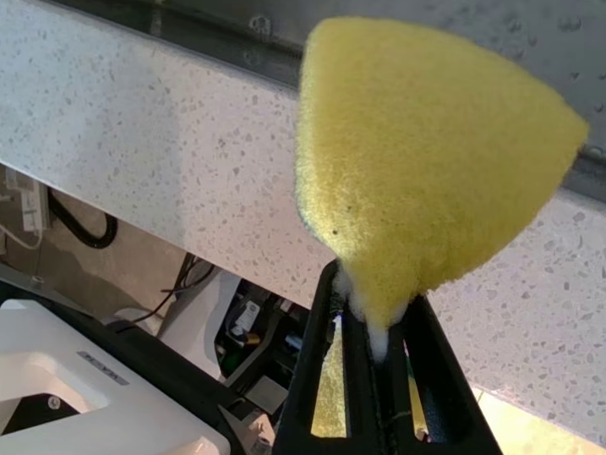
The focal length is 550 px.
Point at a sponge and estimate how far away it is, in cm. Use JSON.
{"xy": [439, 138], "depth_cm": 10.5}
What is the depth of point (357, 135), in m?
0.105
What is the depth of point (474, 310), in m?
0.269
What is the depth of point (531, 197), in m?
0.111
